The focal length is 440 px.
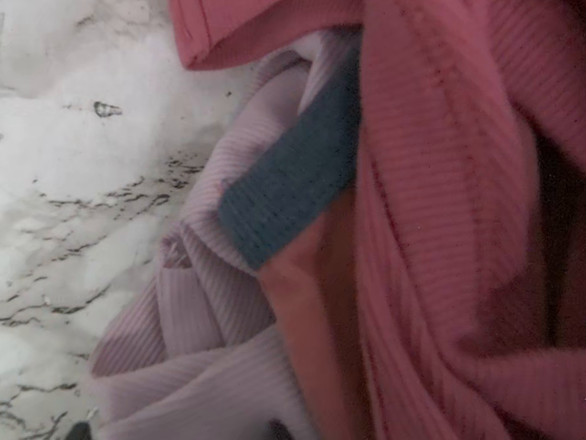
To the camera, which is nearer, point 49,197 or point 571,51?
point 571,51

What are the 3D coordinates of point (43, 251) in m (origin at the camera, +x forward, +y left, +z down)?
(0.116, 0.073, 0.009)

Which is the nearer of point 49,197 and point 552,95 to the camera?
point 552,95

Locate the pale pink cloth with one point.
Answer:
(184,353)

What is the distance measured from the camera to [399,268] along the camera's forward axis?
0.283ft

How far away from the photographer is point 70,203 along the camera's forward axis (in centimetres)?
12.0

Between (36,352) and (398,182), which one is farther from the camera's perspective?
(36,352)

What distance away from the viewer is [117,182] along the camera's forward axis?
0.410 feet

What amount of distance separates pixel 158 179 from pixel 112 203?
0.052 feet

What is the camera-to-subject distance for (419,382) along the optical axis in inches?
3.38

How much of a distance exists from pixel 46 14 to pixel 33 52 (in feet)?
0.042

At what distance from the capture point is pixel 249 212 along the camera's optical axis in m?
0.093

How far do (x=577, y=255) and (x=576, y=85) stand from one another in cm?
3.1

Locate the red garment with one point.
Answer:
(558,163)

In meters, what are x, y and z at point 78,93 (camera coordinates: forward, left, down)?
(0.124, 0.067, -0.037)

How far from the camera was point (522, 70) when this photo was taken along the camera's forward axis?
0.298 feet

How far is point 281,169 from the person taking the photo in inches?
3.71

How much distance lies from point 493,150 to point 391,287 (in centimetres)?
2.8

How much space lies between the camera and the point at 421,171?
0.087 m
